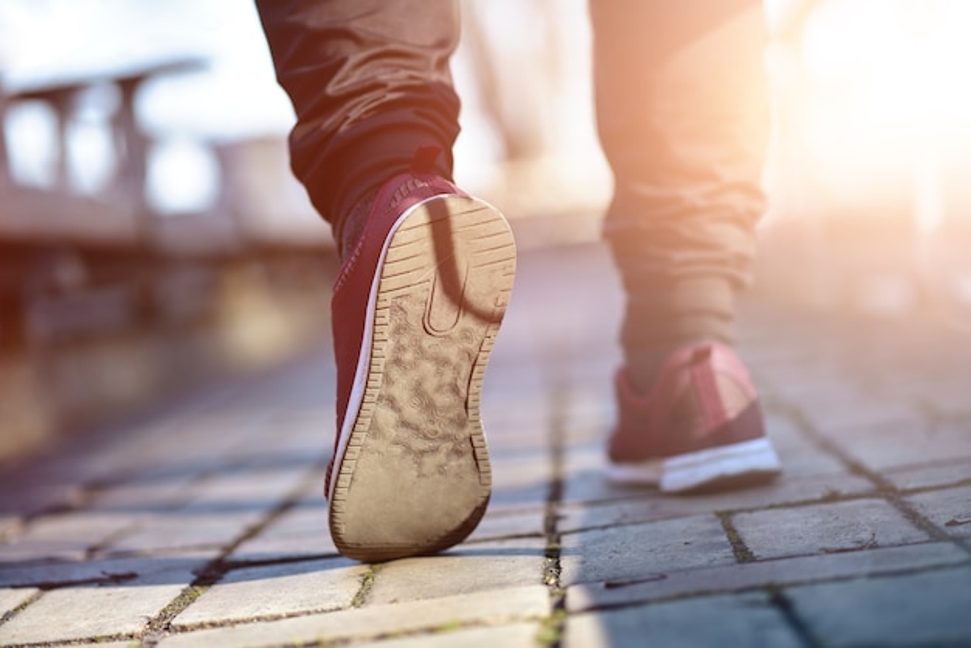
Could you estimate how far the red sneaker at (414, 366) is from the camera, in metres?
1.095 meters.
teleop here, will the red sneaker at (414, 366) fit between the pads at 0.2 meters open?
Yes.
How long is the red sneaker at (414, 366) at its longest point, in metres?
0.270 meters.
